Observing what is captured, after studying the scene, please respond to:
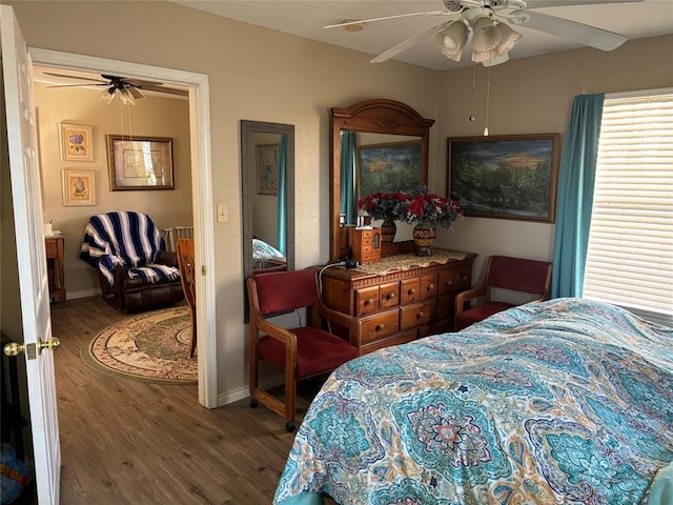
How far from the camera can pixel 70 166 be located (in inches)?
230

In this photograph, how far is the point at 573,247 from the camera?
12.4ft

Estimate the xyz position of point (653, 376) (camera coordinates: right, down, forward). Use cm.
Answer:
(122, 48, 190)

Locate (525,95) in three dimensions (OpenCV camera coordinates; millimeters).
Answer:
(1536, -1279, 4016)

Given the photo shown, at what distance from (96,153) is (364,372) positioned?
5327 mm

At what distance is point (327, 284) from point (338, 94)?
146 cm

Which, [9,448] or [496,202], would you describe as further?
[496,202]

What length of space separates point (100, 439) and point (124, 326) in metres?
2.21

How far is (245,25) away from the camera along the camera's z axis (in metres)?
3.16

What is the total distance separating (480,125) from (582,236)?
51.2 inches

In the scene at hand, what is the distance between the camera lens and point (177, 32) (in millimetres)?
2875

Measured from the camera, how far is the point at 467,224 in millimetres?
4523

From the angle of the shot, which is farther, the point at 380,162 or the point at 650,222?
the point at 380,162

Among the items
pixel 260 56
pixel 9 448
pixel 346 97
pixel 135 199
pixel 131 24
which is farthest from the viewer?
pixel 135 199

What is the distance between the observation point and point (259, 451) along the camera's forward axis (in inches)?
112

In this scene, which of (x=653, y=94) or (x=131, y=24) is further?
(x=653, y=94)

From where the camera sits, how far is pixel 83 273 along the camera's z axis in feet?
19.8

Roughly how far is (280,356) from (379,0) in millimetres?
2167

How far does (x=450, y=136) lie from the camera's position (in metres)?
4.57

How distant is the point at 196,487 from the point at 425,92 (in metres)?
3.66

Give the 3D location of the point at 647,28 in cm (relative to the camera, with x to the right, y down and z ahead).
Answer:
(199, -143, 317)

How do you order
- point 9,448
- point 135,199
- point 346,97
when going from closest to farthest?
point 9,448 → point 346,97 → point 135,199

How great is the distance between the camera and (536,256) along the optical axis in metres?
4.11
